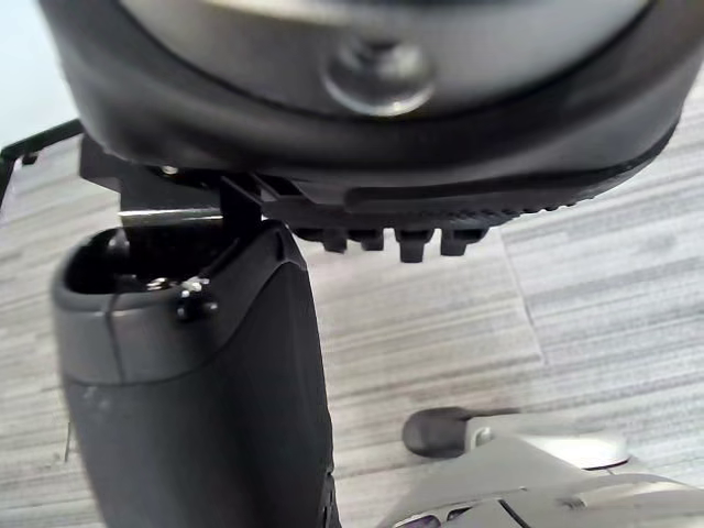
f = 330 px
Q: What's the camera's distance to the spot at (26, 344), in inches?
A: around 27.4 in
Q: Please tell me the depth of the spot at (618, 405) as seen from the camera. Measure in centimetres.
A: around 45.4 cm
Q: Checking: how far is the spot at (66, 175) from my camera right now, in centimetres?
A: around 78.7 cm
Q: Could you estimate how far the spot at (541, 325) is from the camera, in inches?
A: around 19.6 in
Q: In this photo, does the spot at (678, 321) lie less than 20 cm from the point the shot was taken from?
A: nope
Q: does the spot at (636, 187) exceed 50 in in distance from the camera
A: nope
